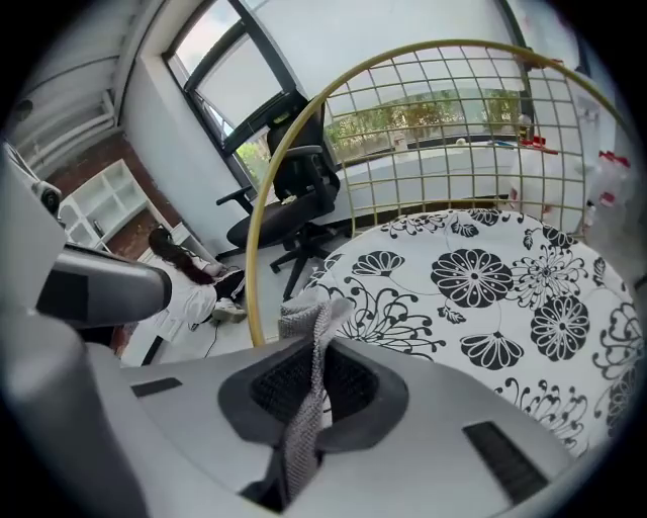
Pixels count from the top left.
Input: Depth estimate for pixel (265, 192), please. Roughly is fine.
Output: 19cm
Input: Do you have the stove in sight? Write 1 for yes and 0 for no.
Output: 0
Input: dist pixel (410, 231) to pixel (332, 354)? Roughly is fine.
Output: 19cm
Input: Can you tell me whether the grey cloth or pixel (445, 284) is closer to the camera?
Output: the grey cloth
